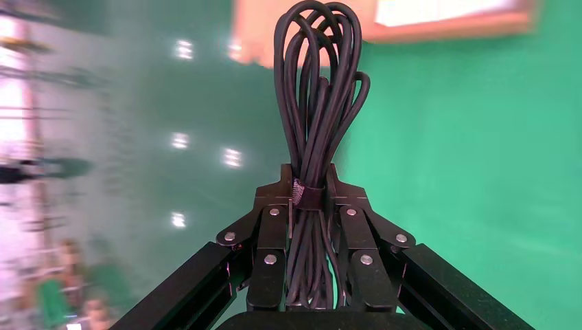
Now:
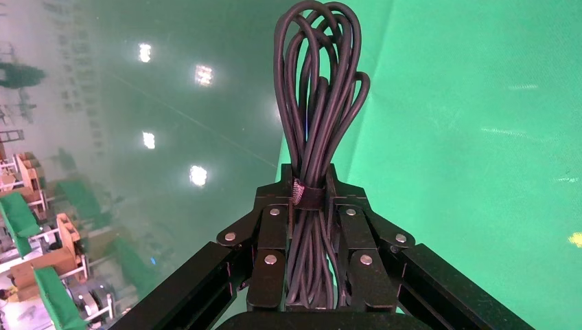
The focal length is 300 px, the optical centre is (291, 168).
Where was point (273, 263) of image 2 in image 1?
on the gripper
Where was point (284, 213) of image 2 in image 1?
on the gripper
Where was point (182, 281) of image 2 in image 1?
on the gripper
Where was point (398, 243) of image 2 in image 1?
on the gripper
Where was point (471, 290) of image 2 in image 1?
on the gripper
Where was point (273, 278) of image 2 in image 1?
on the gripper
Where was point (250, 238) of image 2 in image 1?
on the gripper
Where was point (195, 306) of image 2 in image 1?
on the gripper
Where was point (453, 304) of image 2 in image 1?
on the gripper
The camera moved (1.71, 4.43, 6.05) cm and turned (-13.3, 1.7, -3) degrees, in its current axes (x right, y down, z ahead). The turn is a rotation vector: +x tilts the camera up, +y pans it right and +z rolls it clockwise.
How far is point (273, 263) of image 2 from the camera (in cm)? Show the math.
Same point in image 1: it moves with the camera, so can't triangulate
Estimated depth ≈ 9.2 cm
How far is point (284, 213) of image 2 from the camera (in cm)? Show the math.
Same point in image 1: it moves with the camera, so can't triangulate
Estimated depth ≈ 12.1 cm
